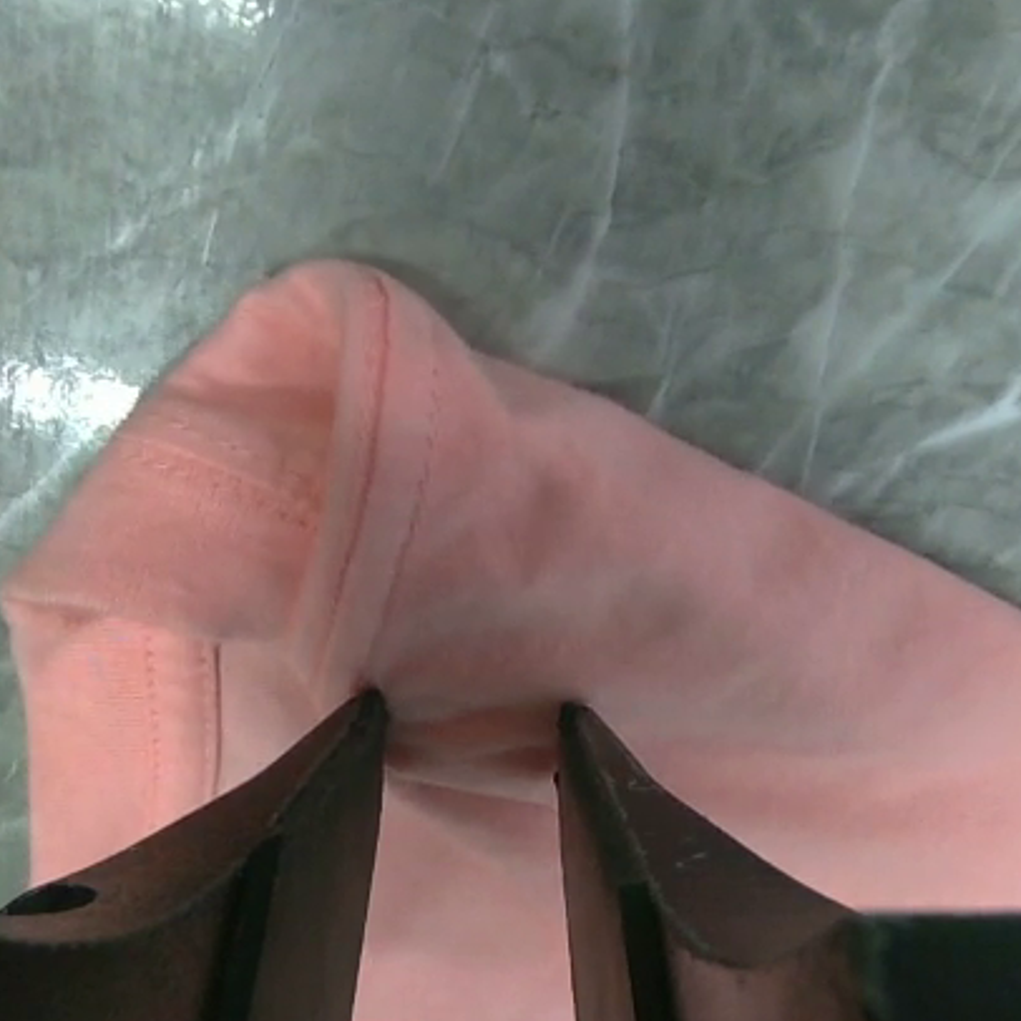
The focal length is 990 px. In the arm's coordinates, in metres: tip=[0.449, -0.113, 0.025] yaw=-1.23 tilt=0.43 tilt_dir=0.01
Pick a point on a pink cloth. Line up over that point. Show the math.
Pink cloth: at (345, 501)
Going straight down, the gripper lands at: (462, 695)
Error right in the picture ~ -0.016 m
Error up in the picture ~ 0.035 m
Picture right, in the arm's axes = (cos(yaw), sin(yaw)) = (cos(-1.23), sin(-1.23)) = (0.334, -0.942)
Picture up, in the arm's axes = (-sin(yaw), cos(yaw)) = (0.942, 0.334)
Move = error right * picture right + error up * picture up = -0.016 * (0.334, -0.942) + 0.035 * (0.942, 0.334) = (0.028, 0.027) m
New position = tip + move = (0.449, -0.113) + (0.028, 0.027) = (0.477, -0.086) m
Length of the move = sqrt(0.028**2 + 0.027**2) = 0.039 m
Lined up to begin with (within 0.02 m)? 0.039 >= 0.02, so no
